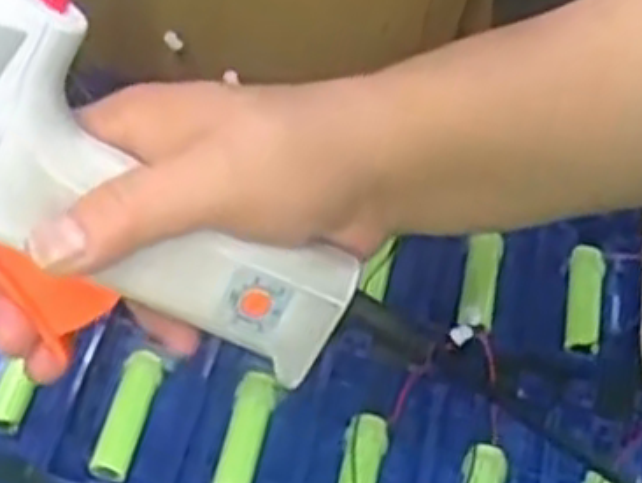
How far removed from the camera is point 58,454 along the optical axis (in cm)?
42.2

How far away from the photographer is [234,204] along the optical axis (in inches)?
12.84

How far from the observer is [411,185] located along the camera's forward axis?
36.4 cm

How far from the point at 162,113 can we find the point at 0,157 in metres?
0.05

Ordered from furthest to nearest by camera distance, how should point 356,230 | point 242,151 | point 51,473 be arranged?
point 51,473, point 356,230, point 242,151

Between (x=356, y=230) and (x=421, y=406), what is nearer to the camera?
(x=356, y=230)

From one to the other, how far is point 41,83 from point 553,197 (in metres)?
0.18

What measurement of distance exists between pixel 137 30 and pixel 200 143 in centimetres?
20.0

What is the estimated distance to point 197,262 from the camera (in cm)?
34.4

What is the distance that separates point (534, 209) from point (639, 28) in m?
0.07

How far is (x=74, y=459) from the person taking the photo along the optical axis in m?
0.42

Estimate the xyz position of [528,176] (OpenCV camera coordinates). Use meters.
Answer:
(0.070, -0.022, 0.384)

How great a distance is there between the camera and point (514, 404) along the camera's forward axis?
17.72 inches

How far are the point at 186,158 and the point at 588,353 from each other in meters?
0.22

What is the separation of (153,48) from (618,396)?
0.25 meters

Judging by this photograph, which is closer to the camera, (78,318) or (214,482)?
(78,318)

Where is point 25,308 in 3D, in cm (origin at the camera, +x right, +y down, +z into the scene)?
(-9.4, 2.1, 36.1)

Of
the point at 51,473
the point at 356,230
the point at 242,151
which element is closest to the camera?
the point at 242,151

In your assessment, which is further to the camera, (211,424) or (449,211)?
(211,424)

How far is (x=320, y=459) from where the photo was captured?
43.4cm

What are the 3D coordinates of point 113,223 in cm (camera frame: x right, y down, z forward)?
(-5.8, -0.5, 31.5)

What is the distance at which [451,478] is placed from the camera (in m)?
0.43

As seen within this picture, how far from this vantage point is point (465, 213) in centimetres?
38.3
